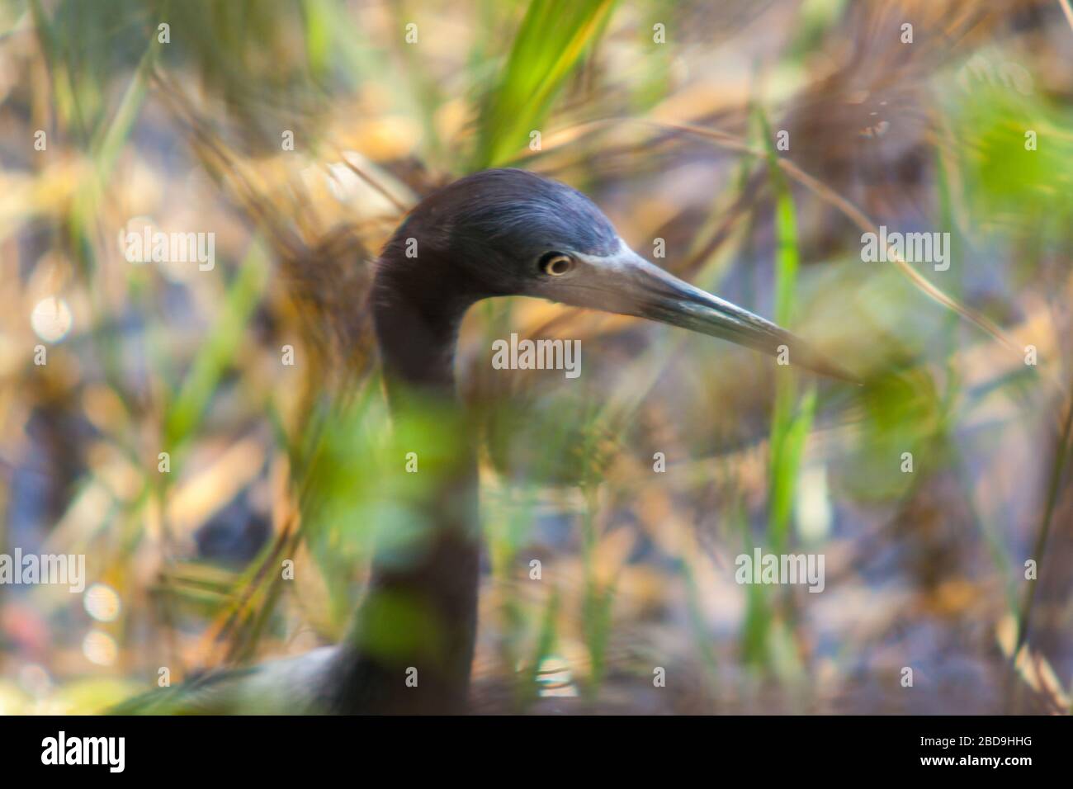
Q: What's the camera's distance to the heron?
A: 407 millimetres.
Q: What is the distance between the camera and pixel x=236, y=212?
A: 450 millimetres.
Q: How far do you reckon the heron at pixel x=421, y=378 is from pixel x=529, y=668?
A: 101 millimetres.
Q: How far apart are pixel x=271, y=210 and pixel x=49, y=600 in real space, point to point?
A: 139 millimetres.
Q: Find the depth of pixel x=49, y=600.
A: 463 millimetres.
